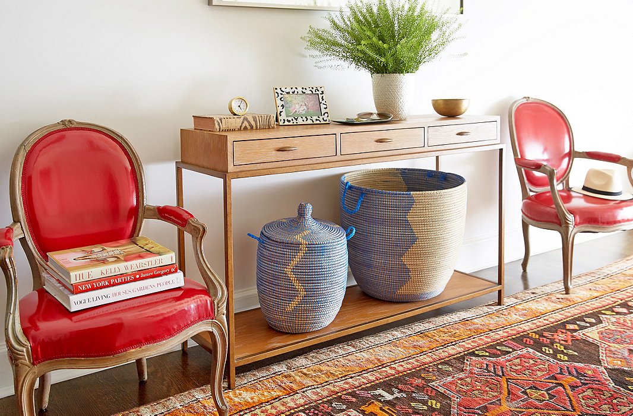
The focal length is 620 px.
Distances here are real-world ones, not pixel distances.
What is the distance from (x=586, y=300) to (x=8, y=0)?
2748 mm

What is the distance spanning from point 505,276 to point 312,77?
1579 mm

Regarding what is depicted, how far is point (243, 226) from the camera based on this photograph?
8.67ft

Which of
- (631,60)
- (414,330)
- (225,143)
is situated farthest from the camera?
(631,60)

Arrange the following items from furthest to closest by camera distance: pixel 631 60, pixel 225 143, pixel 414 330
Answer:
pixel 631 60 → pixel 414 330 → pixel 225 143

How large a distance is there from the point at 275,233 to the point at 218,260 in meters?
0.36

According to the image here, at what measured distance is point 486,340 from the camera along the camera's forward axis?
256 cm

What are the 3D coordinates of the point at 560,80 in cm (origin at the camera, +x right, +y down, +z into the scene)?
(148, -77, 374)

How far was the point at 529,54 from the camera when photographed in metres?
3.55

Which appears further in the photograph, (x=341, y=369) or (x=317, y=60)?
(x=317, y=60)

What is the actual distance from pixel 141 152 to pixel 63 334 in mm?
918

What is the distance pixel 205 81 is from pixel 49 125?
654 millimetres

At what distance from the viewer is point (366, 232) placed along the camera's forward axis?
8.56ft

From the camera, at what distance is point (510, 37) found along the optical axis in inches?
135

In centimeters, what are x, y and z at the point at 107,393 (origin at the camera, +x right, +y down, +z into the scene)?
(-74, 65, 218)

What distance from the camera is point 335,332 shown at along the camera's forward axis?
242cm

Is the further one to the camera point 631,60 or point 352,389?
point 631,60

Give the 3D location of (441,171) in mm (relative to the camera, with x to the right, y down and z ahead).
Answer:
(644, -190, 3182)

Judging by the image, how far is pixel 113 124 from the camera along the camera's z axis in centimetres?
227

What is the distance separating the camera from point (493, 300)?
9.91ft

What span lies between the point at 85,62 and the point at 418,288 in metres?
1.59

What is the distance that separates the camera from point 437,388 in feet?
7.09
